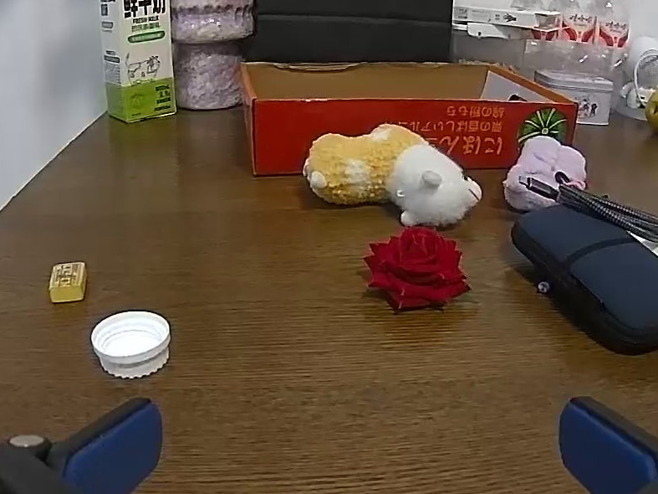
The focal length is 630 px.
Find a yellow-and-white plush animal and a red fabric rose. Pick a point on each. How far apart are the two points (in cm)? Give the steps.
Yellow-and-white plush animal: at (390, 177), depth ≈ 48.1 cm
Red fabric rose: at (417, 267), depth ≈ 35.7 cm
Gap across the image ≈ 6.6 cm
Depth gap = 48.1 - 35.7 = 12.4 cm
Distance = sqrt(gap across the image^2 + depth gap^2) = sqrt(6.6^2 + 12.4^2) = 14.0 cm
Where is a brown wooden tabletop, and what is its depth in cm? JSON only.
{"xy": [282, 445], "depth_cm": 26.1}
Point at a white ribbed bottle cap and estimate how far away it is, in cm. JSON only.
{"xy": [131, 345], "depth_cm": 29.2}
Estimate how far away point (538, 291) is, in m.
0.389
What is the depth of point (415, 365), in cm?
31.7
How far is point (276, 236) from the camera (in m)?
0.450
